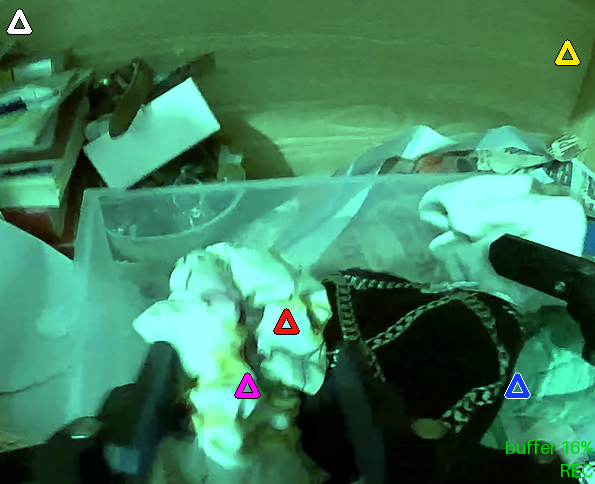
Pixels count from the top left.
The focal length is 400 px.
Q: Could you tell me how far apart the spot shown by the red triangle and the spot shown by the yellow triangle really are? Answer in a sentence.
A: My estimate is 43.4 cm.
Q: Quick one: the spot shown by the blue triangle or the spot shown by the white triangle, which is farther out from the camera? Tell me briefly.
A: The spot shown by the white triangle, I'd say.
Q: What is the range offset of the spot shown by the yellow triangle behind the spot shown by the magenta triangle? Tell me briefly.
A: About 22.4 cm further away.
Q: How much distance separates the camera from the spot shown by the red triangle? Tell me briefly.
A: Estimated at 11.3 cm.
